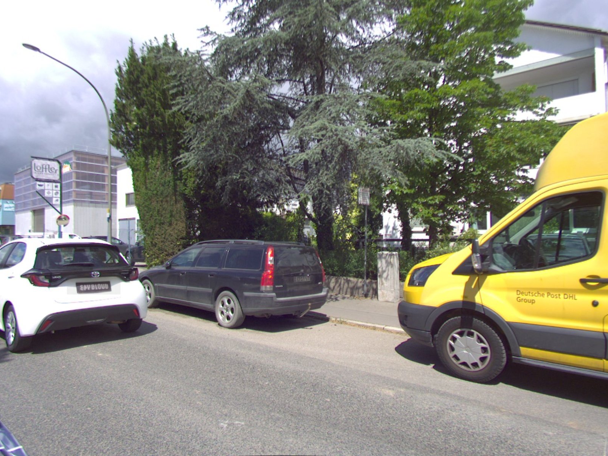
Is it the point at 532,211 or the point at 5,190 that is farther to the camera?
the point at 5,190

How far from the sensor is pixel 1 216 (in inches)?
2746

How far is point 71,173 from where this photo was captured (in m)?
47.5

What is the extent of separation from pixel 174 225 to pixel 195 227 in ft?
2.48

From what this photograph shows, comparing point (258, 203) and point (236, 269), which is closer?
point (236, 269)

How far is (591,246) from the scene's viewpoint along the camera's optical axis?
3.55 meters

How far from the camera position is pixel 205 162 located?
1161 cm

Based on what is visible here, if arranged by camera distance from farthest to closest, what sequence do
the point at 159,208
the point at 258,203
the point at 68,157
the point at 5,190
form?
the point at 5,190 → the point at 68,157 → the point at 258,203 → the point at 159,208

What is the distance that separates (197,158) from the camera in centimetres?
974

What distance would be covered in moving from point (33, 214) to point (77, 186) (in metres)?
17.6

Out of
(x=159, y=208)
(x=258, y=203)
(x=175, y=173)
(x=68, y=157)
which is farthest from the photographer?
(x=68, y=157)

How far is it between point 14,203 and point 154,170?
6637 cm

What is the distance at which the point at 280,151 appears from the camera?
9.64 metres

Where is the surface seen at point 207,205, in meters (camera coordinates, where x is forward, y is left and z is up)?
(13.26, 3.45, 0.79)

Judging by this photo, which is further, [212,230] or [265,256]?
[212,230]

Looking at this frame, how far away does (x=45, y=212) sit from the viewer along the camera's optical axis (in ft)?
176

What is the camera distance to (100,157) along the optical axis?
50406mm

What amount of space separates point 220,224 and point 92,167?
4813 centimetres

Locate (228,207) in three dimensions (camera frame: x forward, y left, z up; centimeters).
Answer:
(1464, 299, 76)

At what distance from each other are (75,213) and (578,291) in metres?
54.6

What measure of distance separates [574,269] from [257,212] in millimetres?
15375

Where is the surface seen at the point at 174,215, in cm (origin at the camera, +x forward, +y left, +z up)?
(1356, 471, 45)

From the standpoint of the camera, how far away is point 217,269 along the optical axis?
21.6 ft
